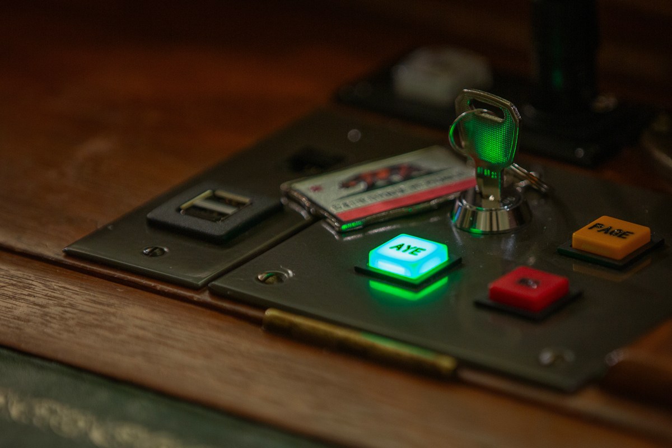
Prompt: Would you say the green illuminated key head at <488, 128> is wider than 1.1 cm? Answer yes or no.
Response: yes

